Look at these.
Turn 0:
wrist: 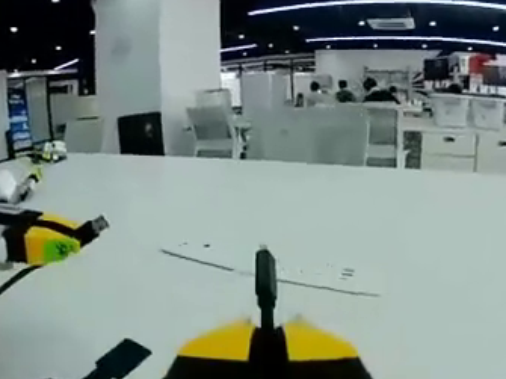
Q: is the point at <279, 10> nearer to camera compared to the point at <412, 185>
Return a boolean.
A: false
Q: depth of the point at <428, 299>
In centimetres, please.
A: The point at <428, 299> sits 28.9 centimeters from the camera.
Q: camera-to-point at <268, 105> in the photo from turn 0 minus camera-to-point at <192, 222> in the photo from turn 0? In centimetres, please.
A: The additional distance from the camera to the point at <268, 105> in the photo from turn 0, beyond the point at <192, 222> in the photo from turn 0, is 192.3 centimeters.
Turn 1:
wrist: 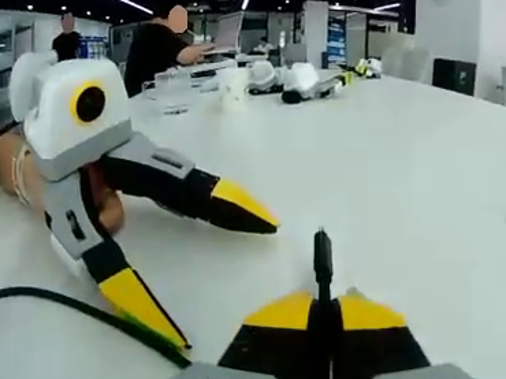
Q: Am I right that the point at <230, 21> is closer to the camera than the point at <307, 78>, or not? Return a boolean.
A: false
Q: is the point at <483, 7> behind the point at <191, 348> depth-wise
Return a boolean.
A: true
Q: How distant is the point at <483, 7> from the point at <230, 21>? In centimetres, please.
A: The distance from the point at <230, 21> to the point at <483, 7> is 221.0 centimeters.
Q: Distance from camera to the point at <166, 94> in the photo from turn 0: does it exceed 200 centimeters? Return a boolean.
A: true
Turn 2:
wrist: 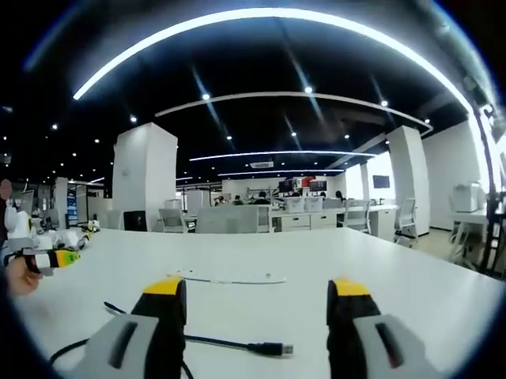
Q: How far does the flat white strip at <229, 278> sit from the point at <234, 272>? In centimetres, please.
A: The point at <234, 272> and the flat white strip at <229, 278> sit about 3.6 centimeters from each other.
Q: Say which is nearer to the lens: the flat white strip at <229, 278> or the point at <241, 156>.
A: In the depth comparison of the flat white strip at <229, 278> and the point at <241, 156>, the closer one is the flat white strip at <229, 278>.
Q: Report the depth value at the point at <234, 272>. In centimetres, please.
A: From where the picture was taken, the point at <234, 272> is about 39.8 centimeters away.
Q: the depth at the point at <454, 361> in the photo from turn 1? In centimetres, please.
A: The point at <454, 361> in the photo from turn 1 is at a depth of 9.2 centimeters.
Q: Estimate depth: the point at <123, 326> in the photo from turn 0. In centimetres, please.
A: From the lens, the point at <123, 326> in the photo from turn 0 is about 28.1 centimeters away.
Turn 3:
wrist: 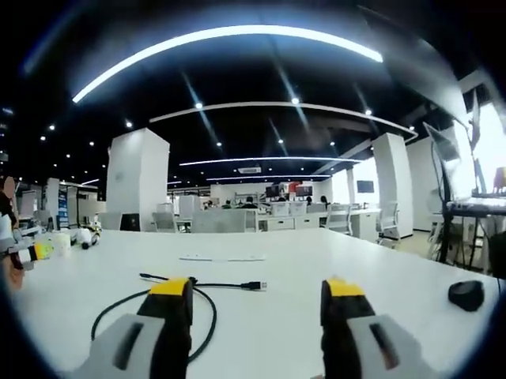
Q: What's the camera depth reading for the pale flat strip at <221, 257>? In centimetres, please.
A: The picture puts the pale flat strip at <221, 257> at a depth of 54.1 centimeters.
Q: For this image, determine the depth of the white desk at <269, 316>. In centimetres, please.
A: The depth of the white desk at <269, 316> is 21.5 centimeters.
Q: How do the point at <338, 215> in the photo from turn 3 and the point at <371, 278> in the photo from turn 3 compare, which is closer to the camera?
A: Weighing the point at <338, 215> in the photo from turn 3 against the point at <371, 278> in the photo from turn 3 for camera distance, the nearer is the point at <371, 278> in the photo from turn 3.
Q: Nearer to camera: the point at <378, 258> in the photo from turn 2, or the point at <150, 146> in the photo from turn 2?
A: Between the point at <378, 258> in the photo from turn 2 and the point at <150, 146> in the photo from turn 2, the one closer to the camera is the point at <378, 258> in the photo from turn 2.
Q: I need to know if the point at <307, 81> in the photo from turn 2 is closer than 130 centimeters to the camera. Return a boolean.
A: false
